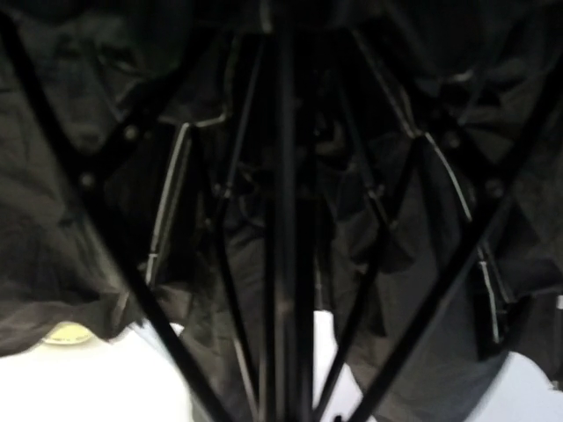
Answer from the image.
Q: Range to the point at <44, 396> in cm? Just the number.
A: 62.1
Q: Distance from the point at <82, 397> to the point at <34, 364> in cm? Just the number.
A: 11.1
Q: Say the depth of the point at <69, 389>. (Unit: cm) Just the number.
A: 65.0
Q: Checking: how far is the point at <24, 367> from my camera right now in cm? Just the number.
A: 65.9
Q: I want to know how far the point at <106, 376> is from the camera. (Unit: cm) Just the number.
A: 70.1
